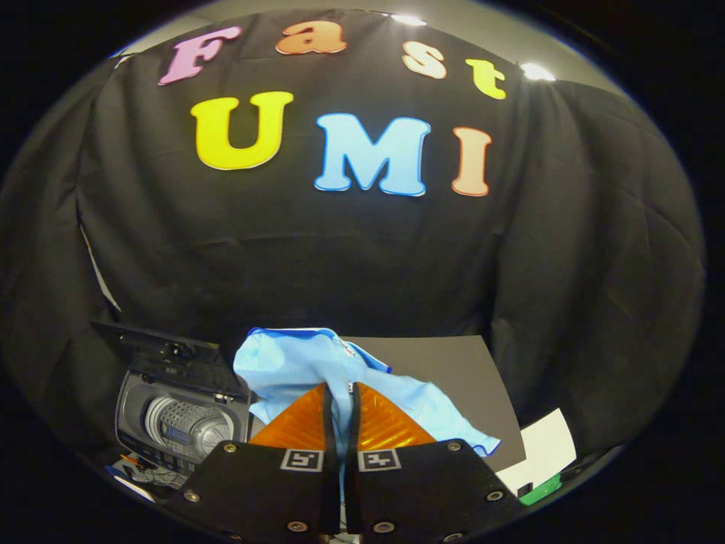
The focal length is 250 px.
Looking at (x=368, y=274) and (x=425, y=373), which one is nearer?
(x=425, y=373)

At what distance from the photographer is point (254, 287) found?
2.761 feet

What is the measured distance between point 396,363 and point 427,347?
0.072m

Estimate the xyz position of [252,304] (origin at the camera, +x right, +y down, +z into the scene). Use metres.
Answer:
(-0.416, 0.141, 0.867)

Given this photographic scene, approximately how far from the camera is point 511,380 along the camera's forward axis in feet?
2.686

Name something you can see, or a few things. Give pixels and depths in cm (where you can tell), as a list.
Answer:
- small grey washing machine [180,427]: 34.2 cm
- white sheet [541,449]
- green strip [541,489]
- light blue garment [305,363]

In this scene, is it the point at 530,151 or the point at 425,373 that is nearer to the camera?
the point at 425,373

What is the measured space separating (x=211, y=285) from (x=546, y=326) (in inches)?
49.38

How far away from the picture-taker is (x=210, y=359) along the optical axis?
35.2 centimetres

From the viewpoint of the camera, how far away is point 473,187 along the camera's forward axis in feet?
2.541

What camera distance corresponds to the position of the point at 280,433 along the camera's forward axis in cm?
7.9

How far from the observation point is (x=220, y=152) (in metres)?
0.588

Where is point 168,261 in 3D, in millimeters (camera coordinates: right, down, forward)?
(-678, -54, 672)

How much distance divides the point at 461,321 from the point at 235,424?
1.089 metres

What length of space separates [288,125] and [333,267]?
0.580m

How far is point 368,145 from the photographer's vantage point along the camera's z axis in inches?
26.45

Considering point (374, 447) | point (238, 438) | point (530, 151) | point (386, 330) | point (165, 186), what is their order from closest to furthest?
point (374, 447)
point (238, 438)
point (165, 186)
point (530, 151)
point (386, 330)

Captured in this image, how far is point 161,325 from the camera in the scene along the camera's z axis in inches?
28.88
